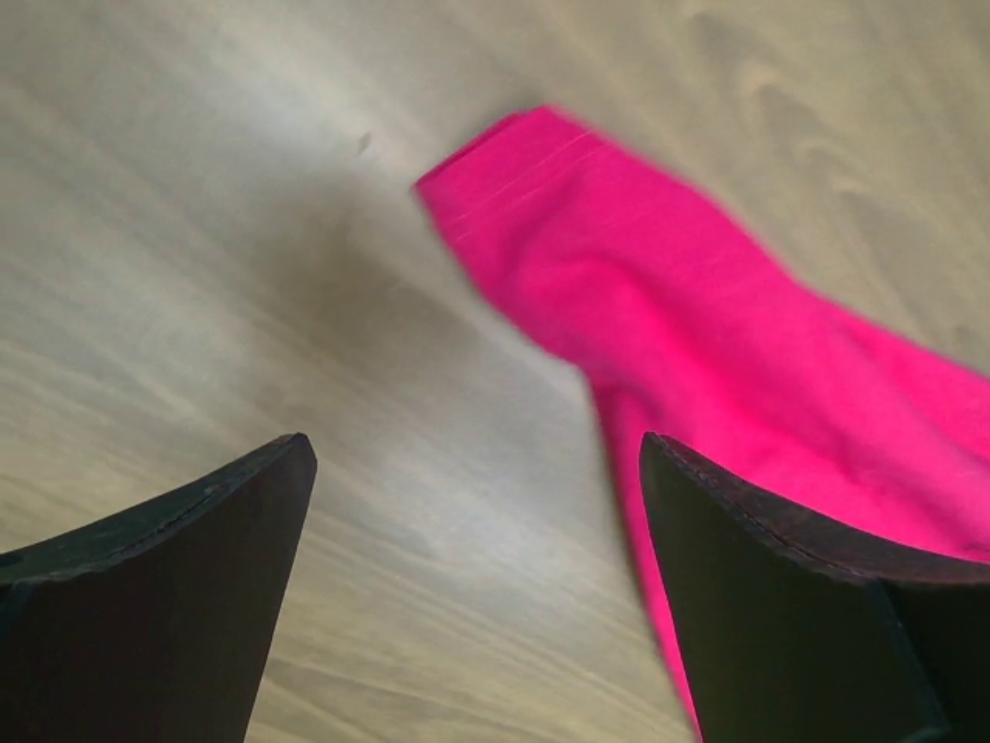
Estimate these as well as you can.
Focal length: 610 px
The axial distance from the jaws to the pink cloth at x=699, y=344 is 7.6 centimetres.
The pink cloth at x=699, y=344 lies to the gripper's right.
